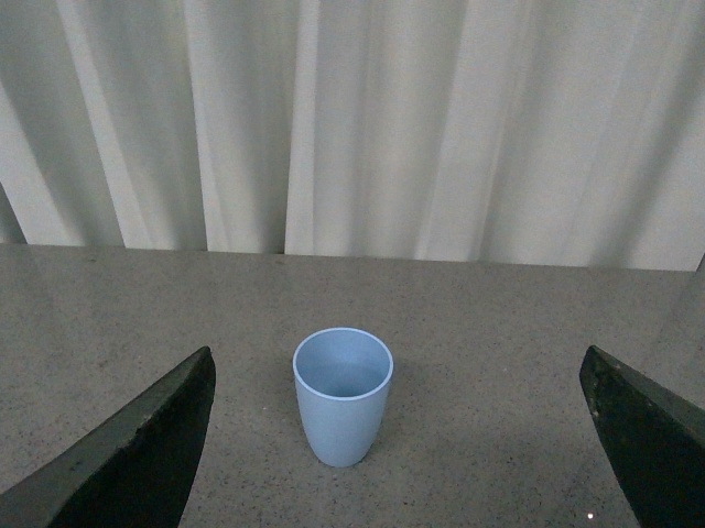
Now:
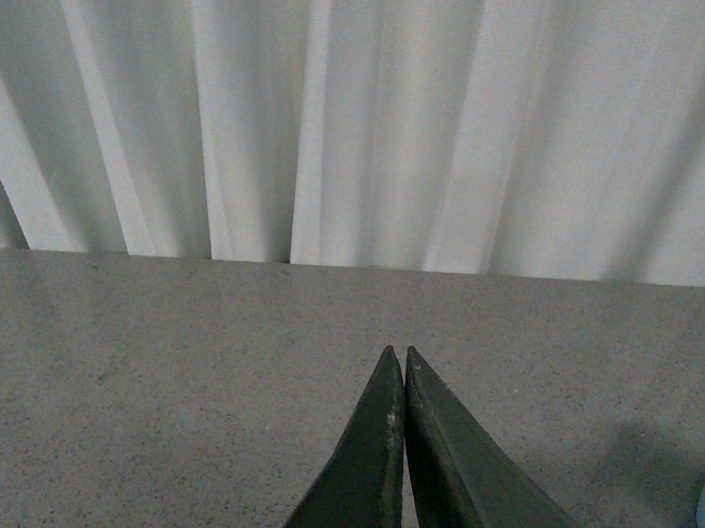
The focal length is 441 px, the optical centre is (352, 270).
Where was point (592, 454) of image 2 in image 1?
[576, 428]
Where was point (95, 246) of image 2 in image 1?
[92, 241]
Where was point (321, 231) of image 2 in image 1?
[314, 222]
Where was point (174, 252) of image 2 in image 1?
[171, 245]
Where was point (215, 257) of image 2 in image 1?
[211, 249]
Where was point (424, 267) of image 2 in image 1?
[416, 256]
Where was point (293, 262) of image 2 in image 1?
[288, 252]
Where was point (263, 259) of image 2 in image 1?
[258, 250]
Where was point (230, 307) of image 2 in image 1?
[227, 297]
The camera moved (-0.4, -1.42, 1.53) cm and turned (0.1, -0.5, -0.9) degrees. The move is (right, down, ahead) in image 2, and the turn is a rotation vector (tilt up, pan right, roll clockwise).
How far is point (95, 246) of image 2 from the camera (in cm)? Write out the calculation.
Match in image 1: (92, 241)
Lens distortion: small
Corrected for the turn = (92, 241) rotated by (-0.1, 0.5, 0.9) degrees = (98, 238)
Disparity in y = 238 - 246 = -8 px, too small to triangulate
Depth by eye ~ 71.3 cm
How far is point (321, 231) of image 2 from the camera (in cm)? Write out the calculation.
Match in image 1: (314, 222)
Lens distortion: small
Corrected for the turn = (314, 222) rotated by (-0.1, 0.5, 0.9) degrees = (319, 222)
Disparity in y = 222 - 231 = -9 px, too small to triangulate
Depth by eye ~ 63.8 cm
